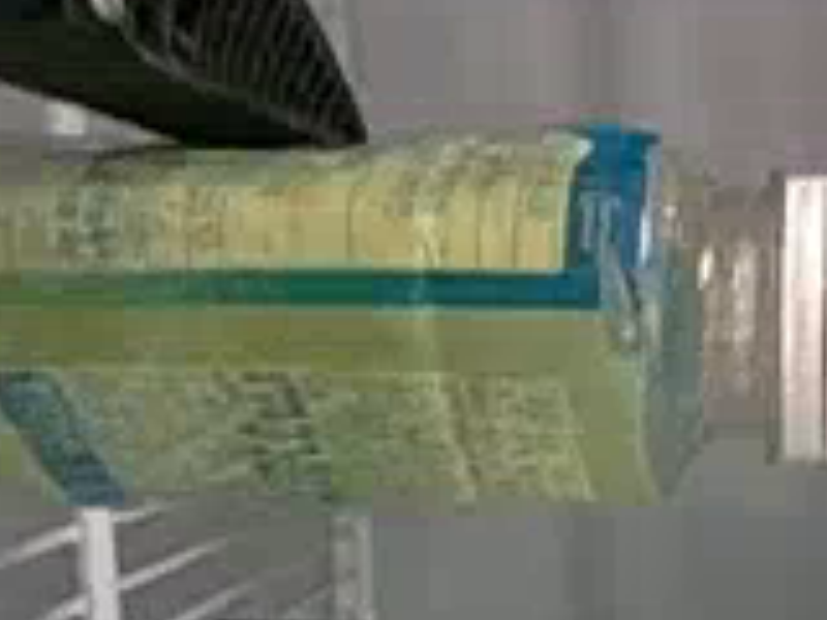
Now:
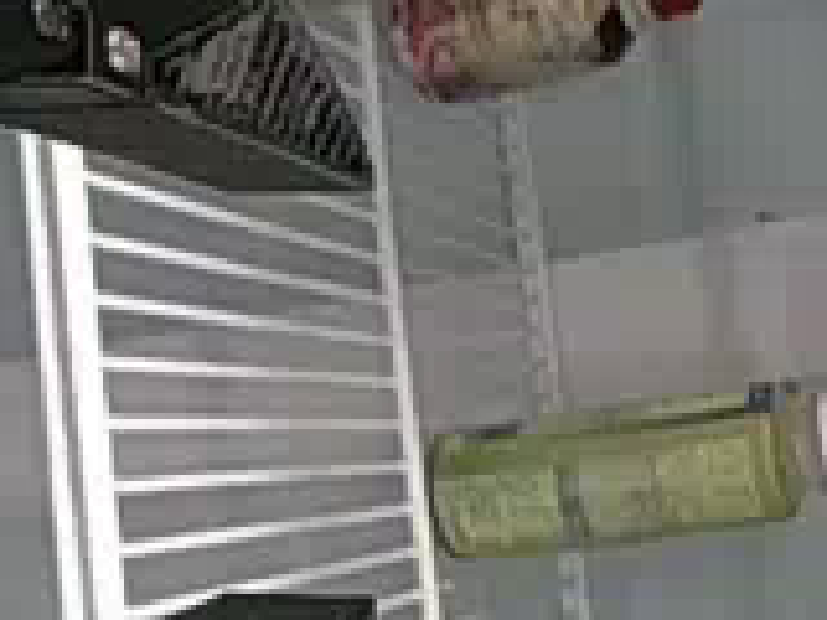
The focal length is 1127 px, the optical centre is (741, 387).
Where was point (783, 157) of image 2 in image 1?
out of view
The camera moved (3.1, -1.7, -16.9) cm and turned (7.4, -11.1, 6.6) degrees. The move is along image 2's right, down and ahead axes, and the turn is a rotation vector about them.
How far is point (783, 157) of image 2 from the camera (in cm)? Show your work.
Same point in image 1: out of view, so can't triangulate
Depth by eye ≈ 60.4 cm
